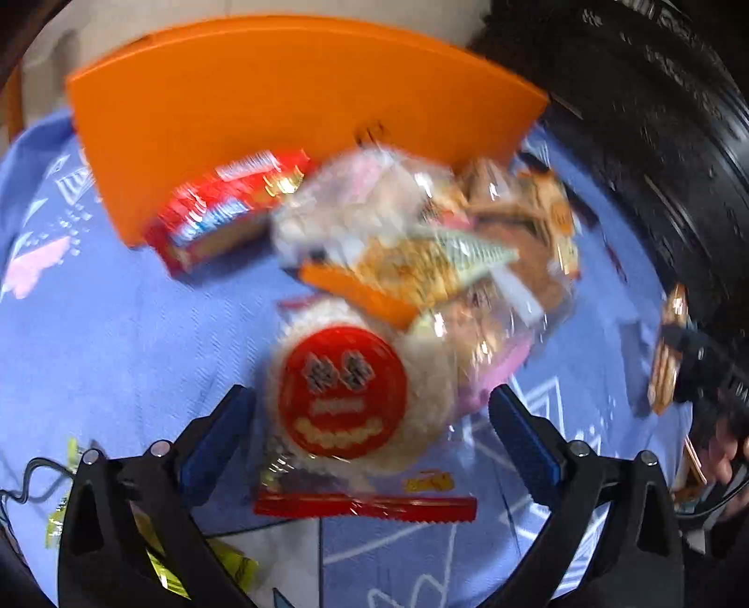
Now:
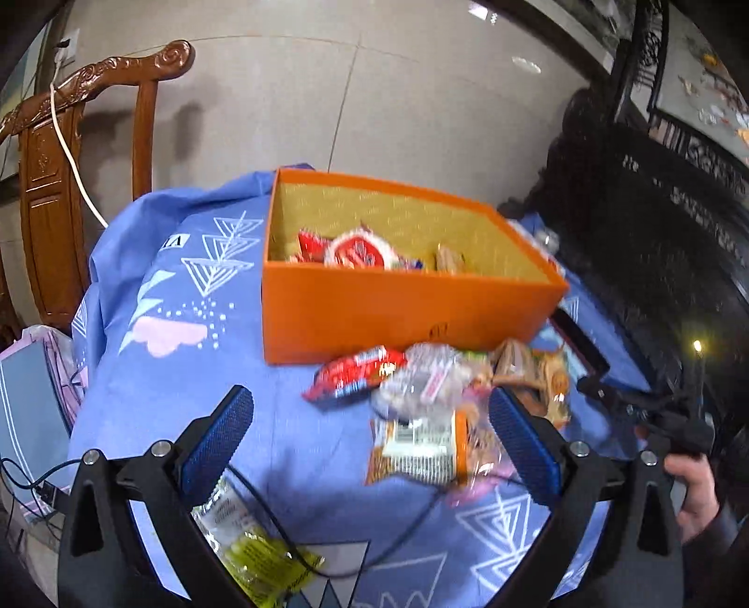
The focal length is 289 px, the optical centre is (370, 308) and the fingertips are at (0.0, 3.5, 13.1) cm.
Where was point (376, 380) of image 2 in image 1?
[265, 204]
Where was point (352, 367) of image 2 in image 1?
[214, 184]
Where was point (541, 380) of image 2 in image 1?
[537, 208]
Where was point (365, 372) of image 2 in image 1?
[240, 190]
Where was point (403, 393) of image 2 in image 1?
[311, 207]
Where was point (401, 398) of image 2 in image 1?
[310, 217]
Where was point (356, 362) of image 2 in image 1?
[220, 176]
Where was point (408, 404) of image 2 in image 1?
[321, 221]
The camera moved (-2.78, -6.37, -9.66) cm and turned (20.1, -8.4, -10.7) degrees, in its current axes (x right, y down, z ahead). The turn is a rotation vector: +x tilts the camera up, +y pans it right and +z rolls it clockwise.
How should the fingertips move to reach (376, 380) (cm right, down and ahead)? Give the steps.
Match in image 1: (265, 204)
Lens distortion: too large to triangulate
Depth by eye ≈ 22.0 cm
Right of the camera = (x - centre x) · depth / focal length = (376 - 370) · 22.0 / 289 = 0.5 cm
Down from the camera = (y - centre y) · depth / focal length = (380 - 308) · 22.0 / 289 = 5.5 cm
Offset = (right, down, depth) - fingertips = (0.5, 5.5, 22.0) - (0.0, 3.5, 13.1) = (0.5, 2.0, 8.9) cm
Is that point where the fingertips would close? no
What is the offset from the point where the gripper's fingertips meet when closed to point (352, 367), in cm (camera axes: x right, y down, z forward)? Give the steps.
Match in image 1: (214, 184)
Lens distortion: too large to triangulate
Depth by eye ≈ 21.4 cm
Right of the camera = (x - centre x) · depth / focal length = (352 - 370) · 21.4 / 289 = -1.3 cm
Down from the camera = (y - centre y) · depth / focal length = (367 - 308) · 21.4 / 289 = 4.4 cm
Offset = (right, down, depth) - fingertips = (-1.3, 4.4, 21.4) - (0.0, 3.5, 13.1) = (-1.3, 0.9, 8.3) cm
Is that point where the fingertips would close? no
